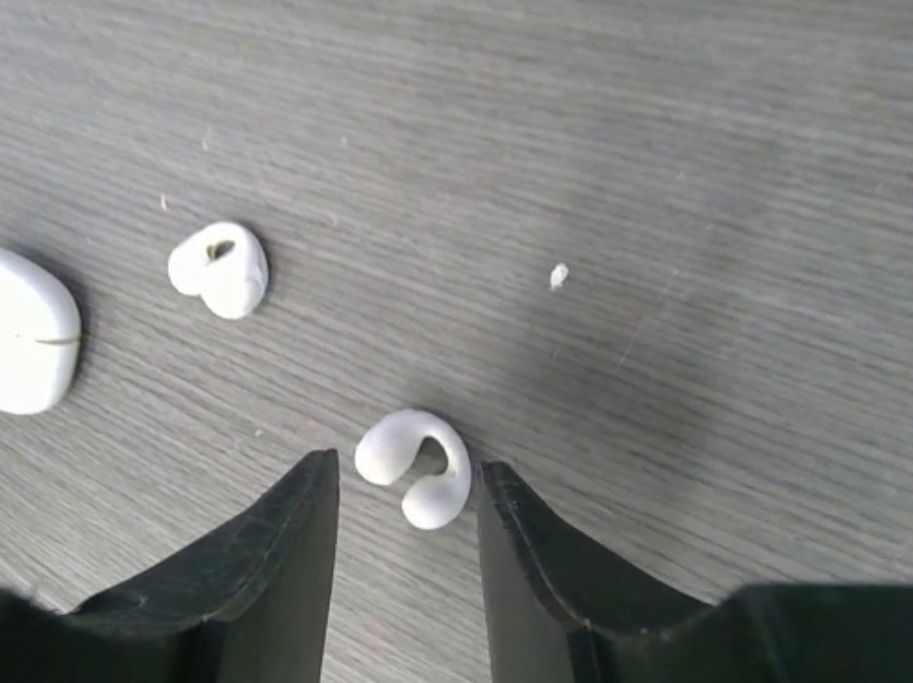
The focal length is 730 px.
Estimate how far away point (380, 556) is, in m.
0.18
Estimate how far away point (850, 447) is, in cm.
13.3
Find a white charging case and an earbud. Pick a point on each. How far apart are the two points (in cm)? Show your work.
White charging case: pixel (4, 321), depth ≈ 20.4 cm
Earbud: pixel (219, 265), depth ≈ 17.7 cm
Difference in the image plane ≈ 6.9 cm
Depth difference = 20.4 - 17.7 = 2.7 cm
Straight-line distance = √(difference in the image plane² + depth difference²) = √(6.9² + 2.7²) = 7.4 cm
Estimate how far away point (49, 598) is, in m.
0.25
